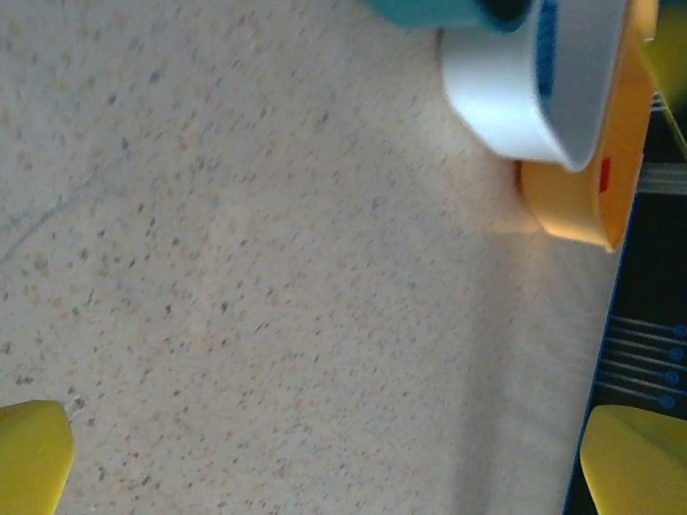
From this vantage point, how far off is pixel (416, 237)? Report lengths in cm. Roughly is fine.
Answer:
34
Compute the depth of pixel (36, 54) in camera coordinates. Report lengths in cm. Roughly is fine.
Answer:
15
Pixel (103, 237): more than 37cm from the lens or not? Return a boolean.
Answer:
false
the depth at pixel (40, 430)? Report lengths in cm. Roughly is fine.
Answer:
8
Could you figure out which of pixel (555, 488) and pixel (18, 252) is farther away?
Answer:
pixel (555, 488)
Pixel (416, 237) to pixel (495, 63), how far? Report lengths in cm. Roughly is fine.
Answer:
11
For this image, determine the depth of pixel (495, 63). Report lengths in cm. Roughly is fine.
Answer:
30
